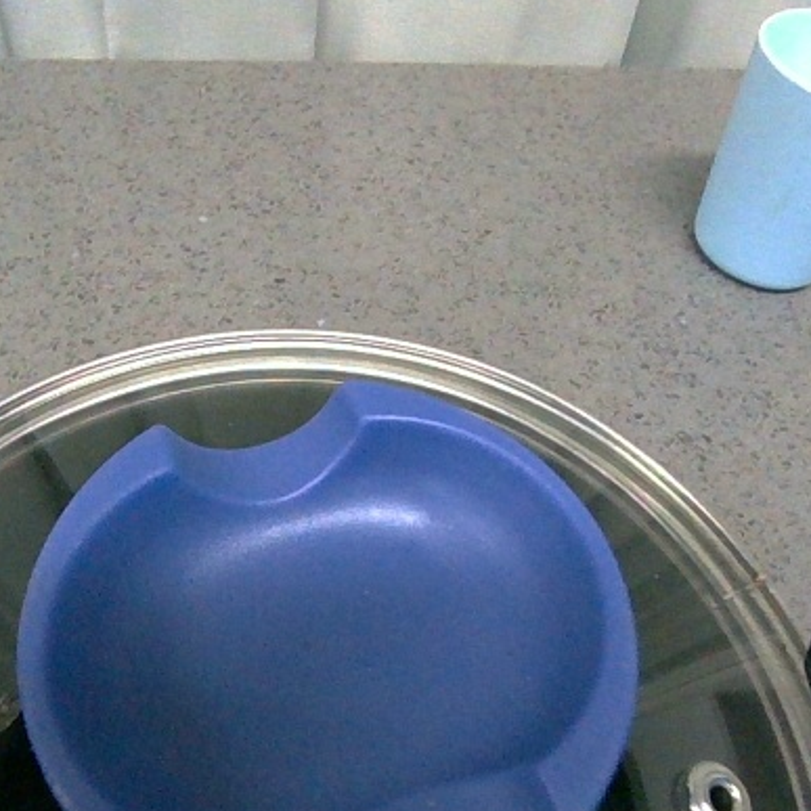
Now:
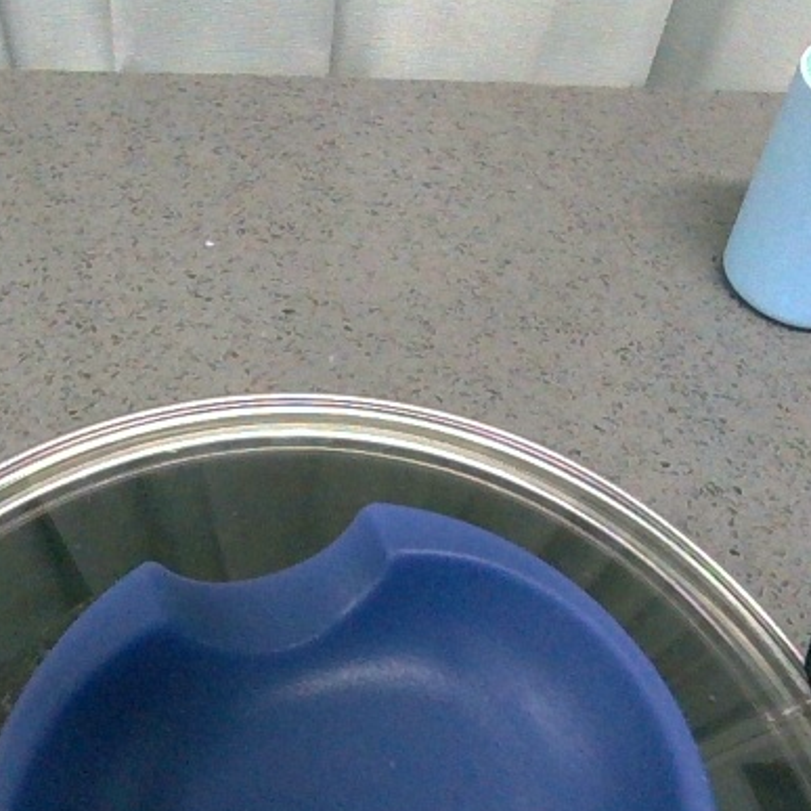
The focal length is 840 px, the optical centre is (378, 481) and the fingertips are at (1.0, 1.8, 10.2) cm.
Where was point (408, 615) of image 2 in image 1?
[379, 470]
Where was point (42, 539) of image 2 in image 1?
[43, 477]
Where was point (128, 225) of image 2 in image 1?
[125, 203]
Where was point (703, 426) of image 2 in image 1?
[674, 380]
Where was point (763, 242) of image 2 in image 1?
[730, 207]
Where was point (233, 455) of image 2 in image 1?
[224, 387]
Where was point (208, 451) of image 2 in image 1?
[200, 384]
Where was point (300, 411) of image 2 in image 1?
[289, 346]
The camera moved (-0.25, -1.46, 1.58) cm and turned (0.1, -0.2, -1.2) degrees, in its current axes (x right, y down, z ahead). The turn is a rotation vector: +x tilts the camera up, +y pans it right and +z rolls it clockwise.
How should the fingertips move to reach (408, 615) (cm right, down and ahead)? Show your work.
Match in image 1: (379, 470)
Lens distortion: small
Without the rotation = (379, 470) rotated by (-0.1, 0.2, 1.2) degrees = (382, 472)
Parallax in y = 472 - 615 = -143 px
Pixels from centre = 472 - 481 = -9 px
Depth = (focal length × move down - pixels from centre × move ahead) / parallax = (840 × (-1.46) - (-9) × 1.58) / (-143) = (-1226.4 - (-14.22)) / (-143) = -1212.18 / (-143) = 8.5 cm
Right of the camera = (x - centre x) × depth / focal length = (408 - 378) × 8.5 / 840 = 0.3 cm
Down from the camera = (y - centre y) × depth / focal length = (615 - 481) × 8.5 / 840 = 1.4 cm
Offset = (right, down, depth) - fingertips = (0.3, 1.4, 8.5) - (1.0, 1.8, 10.2) = (-0.7, -0.4, -1.7) cm
Between the fingers? maybe
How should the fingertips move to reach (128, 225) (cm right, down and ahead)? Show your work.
Match in image 1: (125, 203)
Lens distortion: small
Without the rotation = (125, 203) rotated by (-0.1, 0.2, 1.2) degrees = (134, 200)
Parallax in y = 200 - 225 = -25 px
Pixels from centre = 200 - 481 = -281 px
Depth = (focal length × move down - pixels from centre × move ahead) / parallax = (840 × (-1.46) - (-281) × 1.58) / (-25) = (-1226.4 - (-443.98)) / (-25) = -782.42 / (-25) = 31.3 cm
Right of the camera = (x - centre x) × depth / focal length = (128 - 378) × 31.3 / 840 = -9.3 cm
Down from the camera = (y - centre y) × depth / focal length = (225 - 481) × 31.3 / 840 = -9.5 cm
Offset = (right, down, depth) - fingertips = (-9.3, -9.5, 31.3) - (1.0, 1.8, 10.2) = (-10.3, -11.3, 21.1) cm
Between the fingers? no
